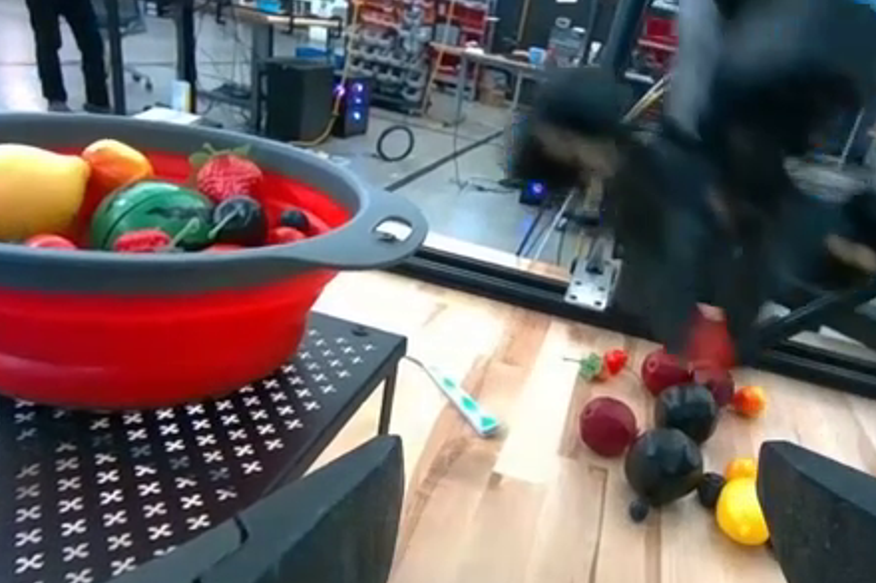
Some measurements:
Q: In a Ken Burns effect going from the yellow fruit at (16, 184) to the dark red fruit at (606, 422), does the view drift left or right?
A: Right.
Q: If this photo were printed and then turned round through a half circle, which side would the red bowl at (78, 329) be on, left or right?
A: Right.
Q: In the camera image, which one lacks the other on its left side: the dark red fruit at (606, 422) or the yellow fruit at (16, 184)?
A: The yellow fruit.
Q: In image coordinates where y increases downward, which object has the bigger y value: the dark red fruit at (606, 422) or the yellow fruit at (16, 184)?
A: The dark red fruit.
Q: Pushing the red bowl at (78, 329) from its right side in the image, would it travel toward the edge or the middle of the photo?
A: The edge.
